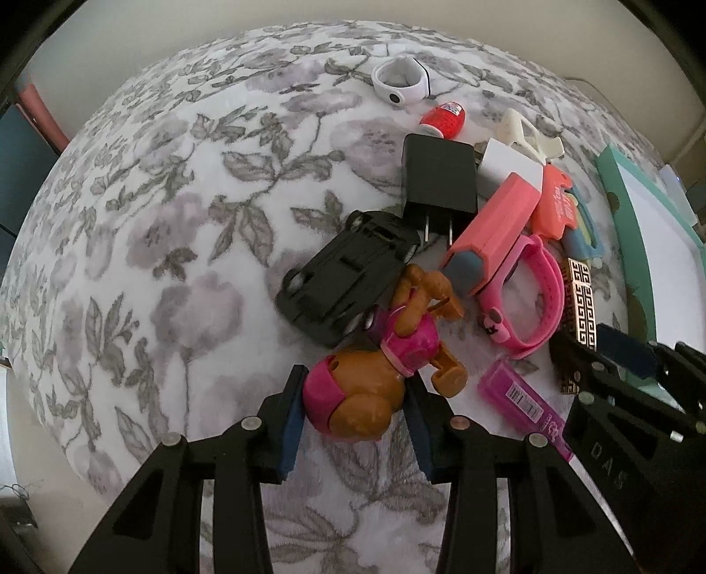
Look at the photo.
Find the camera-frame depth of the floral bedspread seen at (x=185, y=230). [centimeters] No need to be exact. 15 centimeters
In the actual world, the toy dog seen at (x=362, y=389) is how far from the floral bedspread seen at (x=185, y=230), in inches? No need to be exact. 6 inches
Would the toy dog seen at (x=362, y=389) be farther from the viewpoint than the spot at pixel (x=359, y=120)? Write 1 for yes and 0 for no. 0
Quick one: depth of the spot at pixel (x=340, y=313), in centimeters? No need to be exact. 10 centimeters
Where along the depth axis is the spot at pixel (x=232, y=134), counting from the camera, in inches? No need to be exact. 7 inches
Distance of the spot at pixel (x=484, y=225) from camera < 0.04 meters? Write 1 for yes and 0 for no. 0
